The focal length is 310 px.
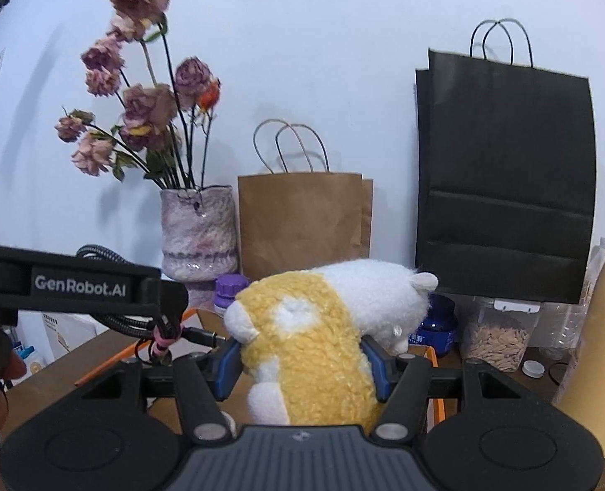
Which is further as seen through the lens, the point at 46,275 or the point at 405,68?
the point at 405,68

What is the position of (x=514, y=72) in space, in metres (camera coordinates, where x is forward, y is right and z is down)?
(0.293, 0.282, -0.239)

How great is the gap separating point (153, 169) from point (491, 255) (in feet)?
1.69

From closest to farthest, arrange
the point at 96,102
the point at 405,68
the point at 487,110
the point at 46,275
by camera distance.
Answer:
the point at 46,275 → the point at 487,110 → the point at 405,68 → the point at 96,102

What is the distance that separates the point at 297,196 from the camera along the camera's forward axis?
1.463 feet

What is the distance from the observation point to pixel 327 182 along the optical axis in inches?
16.91

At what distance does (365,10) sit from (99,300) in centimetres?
56.5

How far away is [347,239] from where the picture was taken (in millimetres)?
440

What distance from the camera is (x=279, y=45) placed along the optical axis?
1.549 ft

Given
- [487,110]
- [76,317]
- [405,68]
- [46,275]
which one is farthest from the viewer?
[76,317]

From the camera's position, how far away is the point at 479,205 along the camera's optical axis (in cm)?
33.8

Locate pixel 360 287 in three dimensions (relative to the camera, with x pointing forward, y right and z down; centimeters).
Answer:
(14.2, 2.7, 2.0)

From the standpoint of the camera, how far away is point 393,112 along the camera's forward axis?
1.470 ft

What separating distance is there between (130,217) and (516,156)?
29.46 inches

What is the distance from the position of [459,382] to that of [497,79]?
406 millimetres

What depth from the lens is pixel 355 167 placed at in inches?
19.08

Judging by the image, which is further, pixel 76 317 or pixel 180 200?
pixel 76 317

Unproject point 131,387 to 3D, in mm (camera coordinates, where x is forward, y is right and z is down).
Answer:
(66, -45, 36)

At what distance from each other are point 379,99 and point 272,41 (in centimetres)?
22.5

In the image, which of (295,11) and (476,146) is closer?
(476,146)

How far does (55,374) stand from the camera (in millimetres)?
313

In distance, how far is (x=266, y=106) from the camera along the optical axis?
1.649ft

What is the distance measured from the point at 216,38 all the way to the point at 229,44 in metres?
0.04
